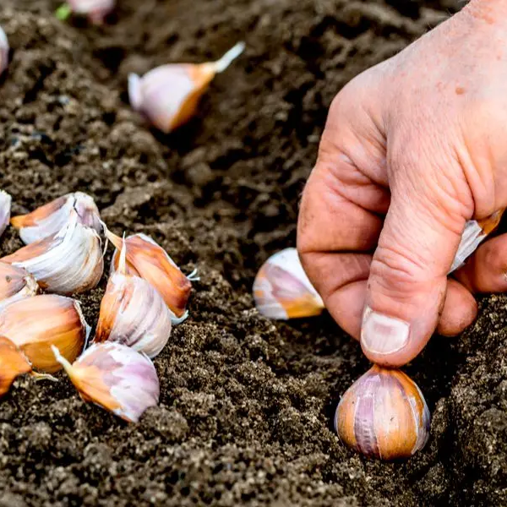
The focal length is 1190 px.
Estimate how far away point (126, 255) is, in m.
0.385
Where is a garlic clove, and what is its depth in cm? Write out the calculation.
Pixel: (133, 313)
Opposite edges: (120, 250), (152, 357)
Size in pixels = sqrt((152 - 120)^2 + (357 - 250)^2) = 112 px
Real size: about 3.4 cm
Depth = focal length * real size / size in pixels = 1190 * 3.4 / 112 = 36.1 cm
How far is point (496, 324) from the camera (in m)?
0.382
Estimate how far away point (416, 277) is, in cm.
35.9
